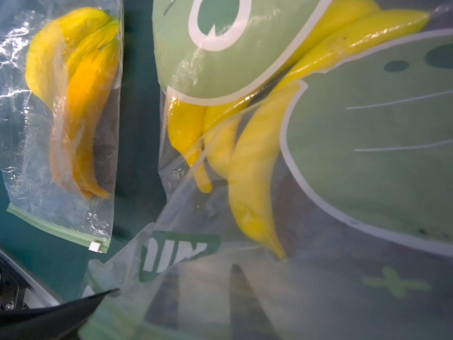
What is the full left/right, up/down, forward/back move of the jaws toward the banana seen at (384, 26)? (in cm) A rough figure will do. right: 10, then up: 10, then forward: 7
